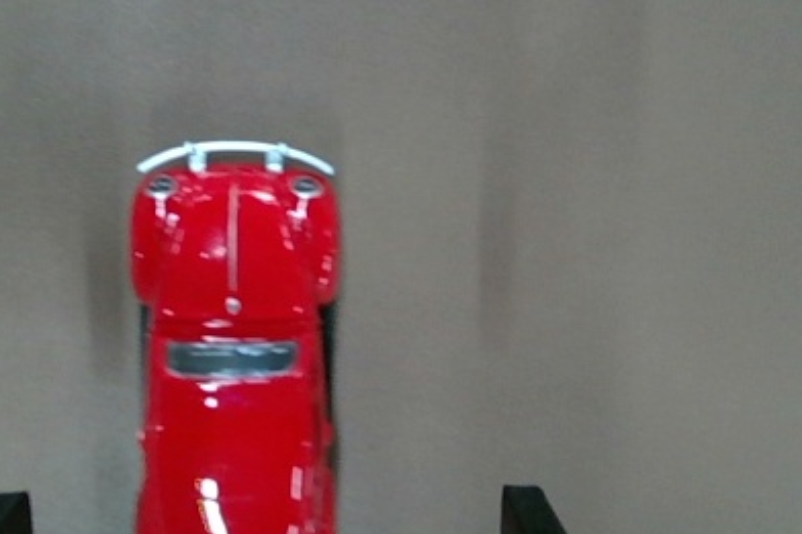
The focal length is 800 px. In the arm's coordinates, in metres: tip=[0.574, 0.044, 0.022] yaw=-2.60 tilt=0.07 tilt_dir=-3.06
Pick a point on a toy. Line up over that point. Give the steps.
Toy: at (236, 402)
Spot straight below the gripper: (271, 503)
Error right in the image ≈ -0.006 m
Error up in the image ≈ 0.022 m
Image right, in the arm's axes = (cos(yaw), sin(yaw)) = (cos(-2.60), sin(-2.60)) = (-0.857, -0.516)
Image up, in the arm's axes = (-sin(yaw), cos(yaw)) = (0.516, -0.857)
Move = error right × image right + error up × image up = -0.006 × (-0.857, -0.516) + 0.022 × (0.516, -0.857) = (0.016, -0.016) m
Target = tip + move = (0.574, 0.044) + (0.016, -0.016) = (0.590, 0.028) m
Distance to move = √(0.016² + (-0.016)²) = 0.023 m
Already lined up (within 0.02 m)? 0.023 ≥ 0.02, so no
